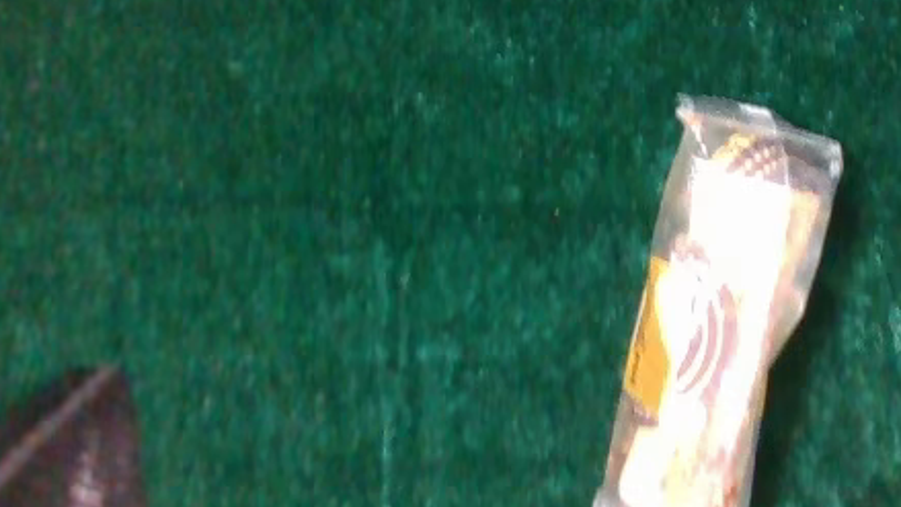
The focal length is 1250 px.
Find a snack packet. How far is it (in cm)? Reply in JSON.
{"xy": [752, 181], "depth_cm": 34.8}
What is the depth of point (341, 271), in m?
0.386
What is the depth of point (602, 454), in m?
0.386
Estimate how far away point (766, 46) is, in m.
0.378
